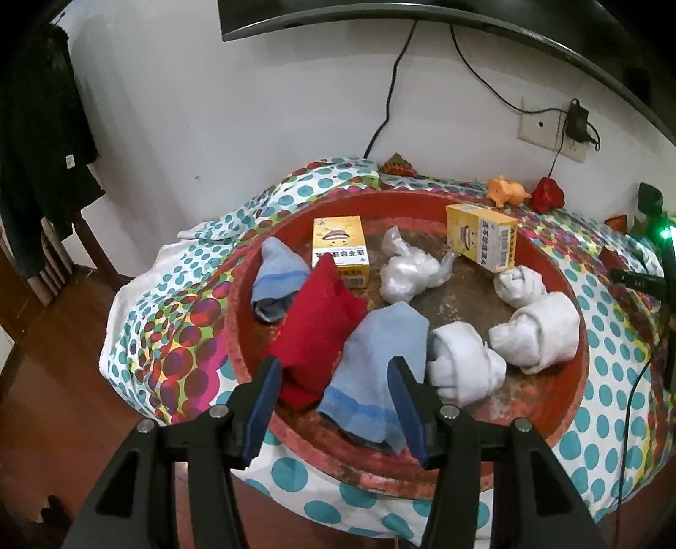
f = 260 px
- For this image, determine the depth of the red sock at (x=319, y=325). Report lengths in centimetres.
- 15.9 centimetres
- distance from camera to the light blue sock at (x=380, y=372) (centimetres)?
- 14.2 centimetres
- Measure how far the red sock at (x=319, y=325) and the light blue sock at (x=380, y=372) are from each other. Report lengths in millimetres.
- 47 millimetres
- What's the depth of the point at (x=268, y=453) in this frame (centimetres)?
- 14.3 centimetres
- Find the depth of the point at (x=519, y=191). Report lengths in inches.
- 12.9 inches
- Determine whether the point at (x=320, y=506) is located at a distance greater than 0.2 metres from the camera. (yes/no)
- no
